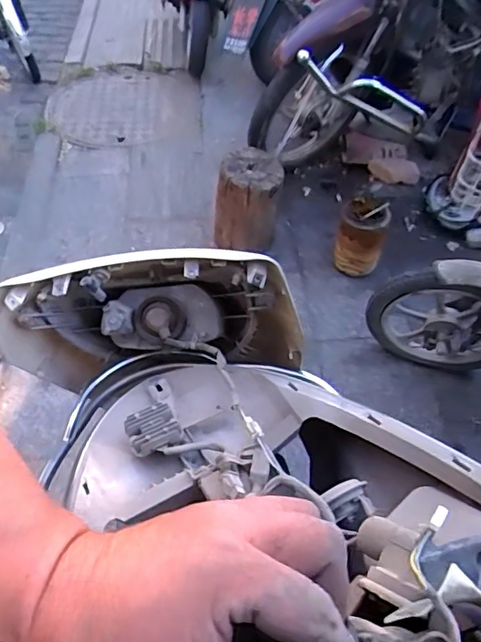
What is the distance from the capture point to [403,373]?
151.3cm

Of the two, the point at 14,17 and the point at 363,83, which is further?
the point at 14,17

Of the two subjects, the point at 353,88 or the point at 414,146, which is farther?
the point at 414,146

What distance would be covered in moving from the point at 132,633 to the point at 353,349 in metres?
1.416

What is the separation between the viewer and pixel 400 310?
1424 millimetres

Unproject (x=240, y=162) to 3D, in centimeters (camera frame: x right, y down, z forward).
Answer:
(-0.1, -49.8, 161.5)

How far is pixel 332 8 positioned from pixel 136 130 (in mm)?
1093

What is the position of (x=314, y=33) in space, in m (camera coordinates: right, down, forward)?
(0.268, -1.049, 1.874)

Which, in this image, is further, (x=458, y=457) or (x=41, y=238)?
(x=41, y=238)

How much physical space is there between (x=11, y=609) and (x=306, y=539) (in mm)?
128

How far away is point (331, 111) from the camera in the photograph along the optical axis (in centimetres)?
192.4

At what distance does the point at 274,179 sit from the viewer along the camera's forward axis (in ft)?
5.308

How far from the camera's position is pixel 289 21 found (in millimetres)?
2131

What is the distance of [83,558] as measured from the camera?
22.5 cm

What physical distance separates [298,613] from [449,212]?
1958mm

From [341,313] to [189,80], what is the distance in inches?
65.03

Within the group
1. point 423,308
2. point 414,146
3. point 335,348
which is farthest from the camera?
point 414,146

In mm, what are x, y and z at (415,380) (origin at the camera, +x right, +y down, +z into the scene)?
(511, 173, 1503)

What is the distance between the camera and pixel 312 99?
187.8cm

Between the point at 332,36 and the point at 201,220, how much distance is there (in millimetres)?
792

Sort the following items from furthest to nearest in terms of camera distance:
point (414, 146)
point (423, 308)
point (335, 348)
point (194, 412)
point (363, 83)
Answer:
point (414, 146), point (363, 83), point (335, 348), point (423, 308), point (194, 412)

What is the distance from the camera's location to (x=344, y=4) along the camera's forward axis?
1.736m

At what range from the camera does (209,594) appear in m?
0.199
